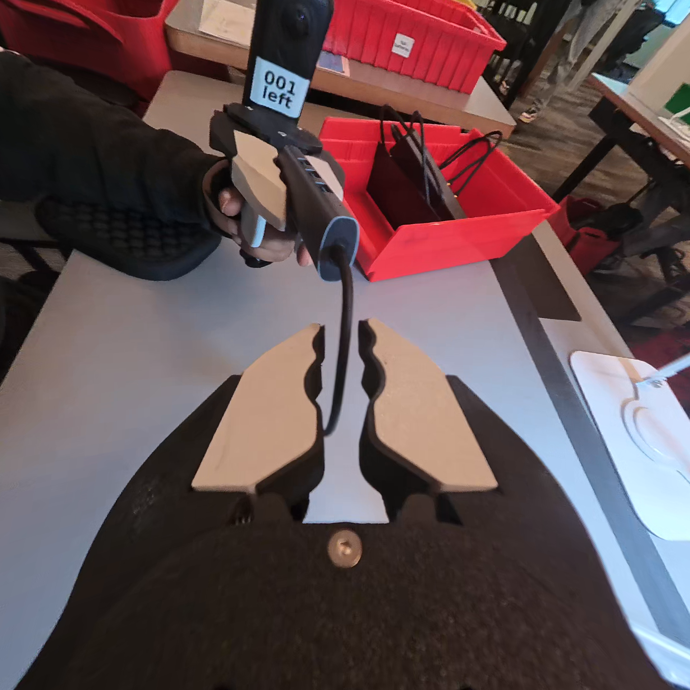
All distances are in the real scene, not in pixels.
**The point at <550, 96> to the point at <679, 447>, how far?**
418 cm

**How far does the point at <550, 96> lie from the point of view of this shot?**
303 cm

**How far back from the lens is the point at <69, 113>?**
27 cm

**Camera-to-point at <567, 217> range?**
184 cm

